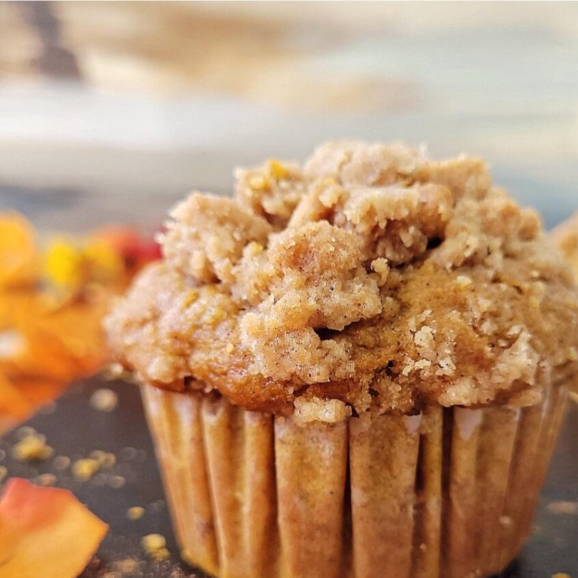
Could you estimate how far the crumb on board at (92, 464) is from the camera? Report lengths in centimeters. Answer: Estimated at 20.2 centimetres.
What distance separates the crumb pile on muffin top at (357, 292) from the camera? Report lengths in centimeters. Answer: The crumb pile on muffin top at (357, 292) sits about 14.6 centimetres away.
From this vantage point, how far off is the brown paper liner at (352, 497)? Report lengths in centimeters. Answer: I'd say 15.5 centimetres.
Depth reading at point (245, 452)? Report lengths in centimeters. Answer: Roughly 15.9 centimetres from the viewpoint.
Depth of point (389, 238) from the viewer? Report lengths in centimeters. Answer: Point (389, 238) sits about 15.2 centimetres away.
